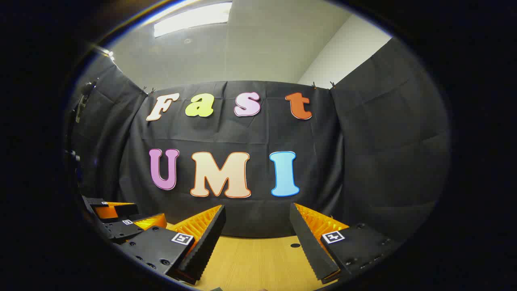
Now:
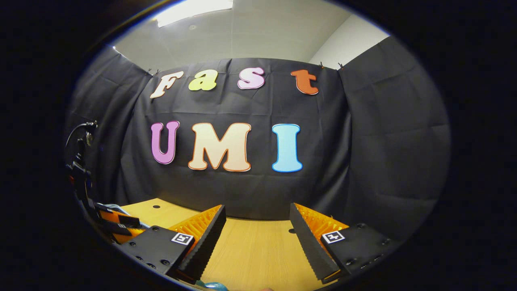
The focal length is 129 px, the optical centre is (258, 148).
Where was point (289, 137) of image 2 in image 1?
[286, 164]
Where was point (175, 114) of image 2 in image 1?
[173, 141]
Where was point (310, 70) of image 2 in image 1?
[304, 92]
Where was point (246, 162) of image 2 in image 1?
[246, 189]
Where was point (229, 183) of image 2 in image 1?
[231, 209]
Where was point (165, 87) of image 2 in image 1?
[161, 110]
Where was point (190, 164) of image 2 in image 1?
[192, 191]
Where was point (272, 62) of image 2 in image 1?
[267, 86]
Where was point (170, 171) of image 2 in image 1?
[171, 197]
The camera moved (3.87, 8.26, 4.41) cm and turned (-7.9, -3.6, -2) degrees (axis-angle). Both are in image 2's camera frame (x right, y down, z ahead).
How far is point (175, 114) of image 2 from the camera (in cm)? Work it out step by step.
Match in image 1: (173, 141)
Lens distortion: too large to triangulate
Depth: about 74.1 cm
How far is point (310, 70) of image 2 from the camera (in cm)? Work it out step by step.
Match in image 1: (304, 92)
Lens distortion: too large to triangulate
Depth: about 85.5 cm
